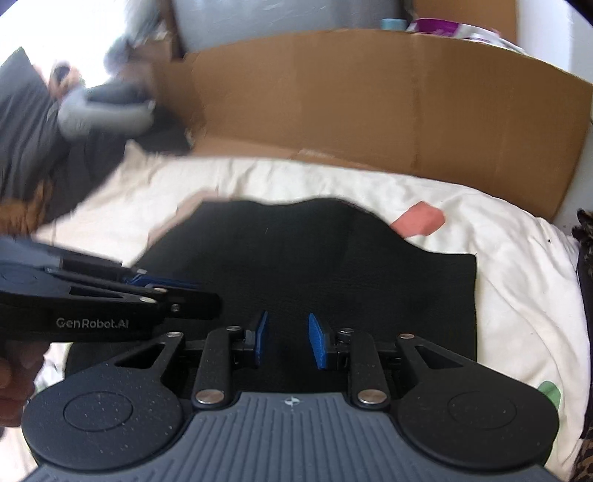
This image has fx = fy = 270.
(1) I want to know how far point x=285, y=25 is from the camera. Report lengths in inches.
Solution: 14.1 inches.
(2) In terms of distance to the camera, which is greater: point x=205, y=114 or point x=192, y=73?
Solution: Point x=205, y=114.
(3) Is point x=212, y=149 less than 42 inches away from where the picture was taken? Yes or no?
Solution: Yes.
(4) Is point x=95, y=121 or point x=196, y=115 the nearer one?
Solution: Point x=95, y=121.
(5) If you measured straight from point x=202, y=96 to point x=95, y=121 with a ruler, what would you get, in inches?
Solution: 9.9 inches.
(6) Estimate depth: point x=202, y=96. Report lengths in inches.
Solution: 21.2 inches.
